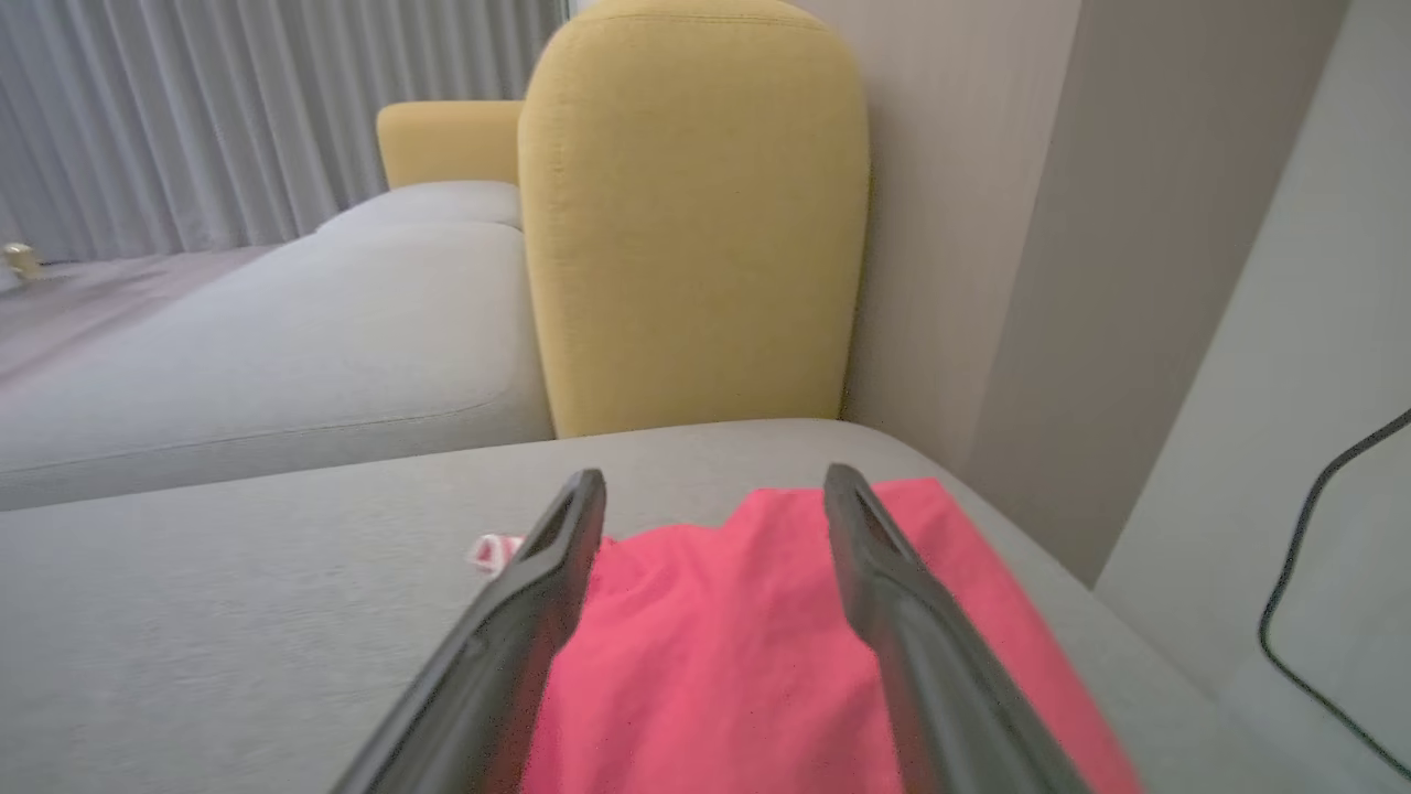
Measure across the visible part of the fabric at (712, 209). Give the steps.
Actual span ≈ 29.9 cm
Opposite edges: (525, 223), (866, 198)
Apparent span = sqrt((866 - 525)^2 + (223 - 198)^2) = 342 px
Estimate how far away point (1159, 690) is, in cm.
22.4
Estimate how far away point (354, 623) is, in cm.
23.7
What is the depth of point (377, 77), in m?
2.875
